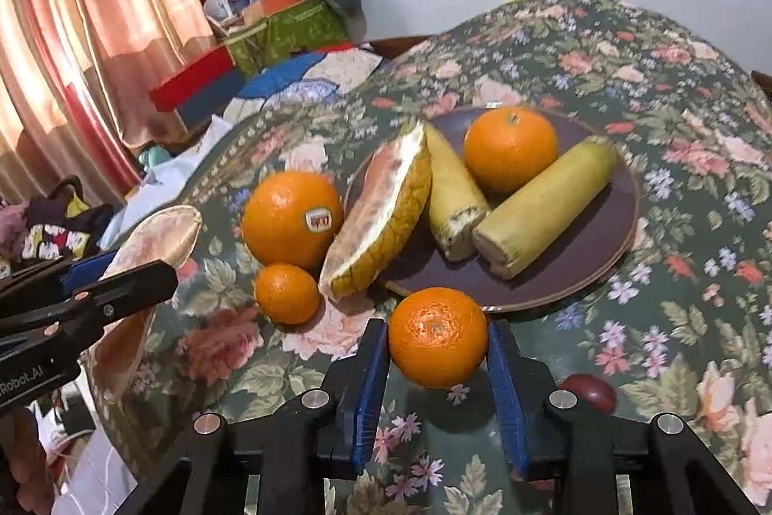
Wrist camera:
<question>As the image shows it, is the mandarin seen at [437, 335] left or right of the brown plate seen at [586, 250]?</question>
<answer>left</answer>
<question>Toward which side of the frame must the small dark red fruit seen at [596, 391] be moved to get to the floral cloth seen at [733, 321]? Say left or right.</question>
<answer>right</answer>
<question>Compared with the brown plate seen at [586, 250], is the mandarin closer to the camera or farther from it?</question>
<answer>closer</answer>
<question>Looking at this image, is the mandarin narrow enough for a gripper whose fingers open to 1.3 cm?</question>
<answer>nope</answer>
